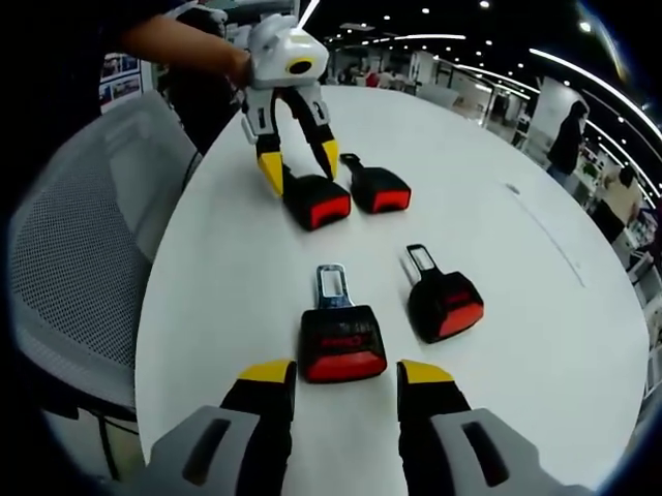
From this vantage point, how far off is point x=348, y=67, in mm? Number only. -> 3676
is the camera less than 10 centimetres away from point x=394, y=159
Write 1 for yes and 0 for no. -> 0
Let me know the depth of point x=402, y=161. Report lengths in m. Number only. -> 0.351
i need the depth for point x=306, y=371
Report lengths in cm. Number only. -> 11.8
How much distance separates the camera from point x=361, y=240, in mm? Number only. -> 218
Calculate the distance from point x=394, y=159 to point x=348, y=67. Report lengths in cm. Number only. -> 535.8
